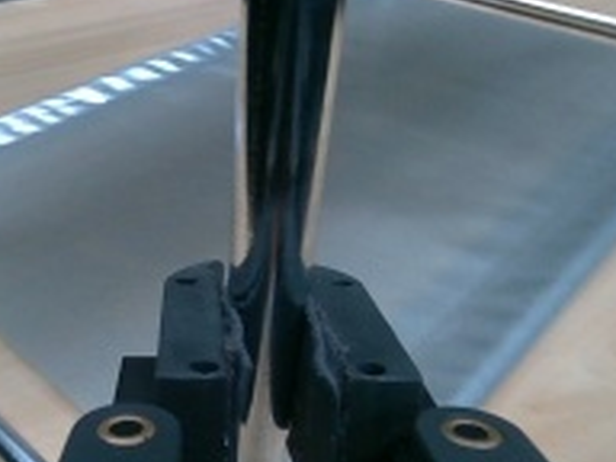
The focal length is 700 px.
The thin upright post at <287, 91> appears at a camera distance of 8 centimetres.
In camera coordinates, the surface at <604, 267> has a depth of 30 centimetres.
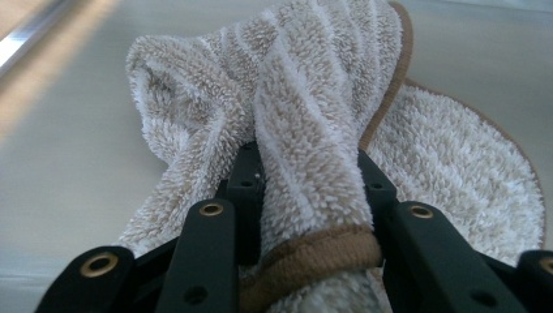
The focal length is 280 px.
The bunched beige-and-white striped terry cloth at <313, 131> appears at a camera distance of 8 centimetres.
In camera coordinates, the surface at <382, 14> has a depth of 12 centimetres.
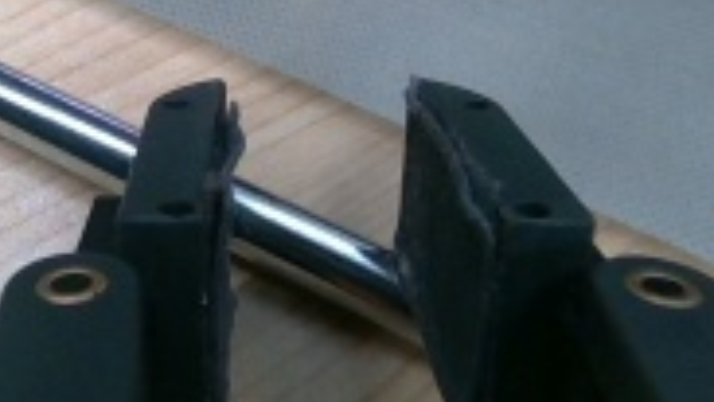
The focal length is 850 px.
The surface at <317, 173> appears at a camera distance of 13 centimetres.
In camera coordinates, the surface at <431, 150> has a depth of 9 centimetres.
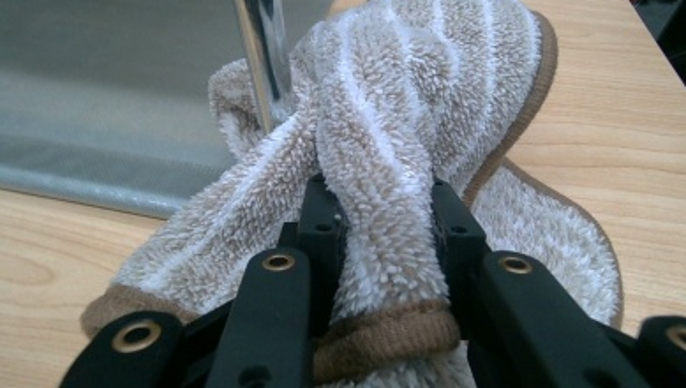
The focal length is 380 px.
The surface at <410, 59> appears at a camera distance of 12 centimetres.
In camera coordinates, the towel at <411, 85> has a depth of 11 centimetres.
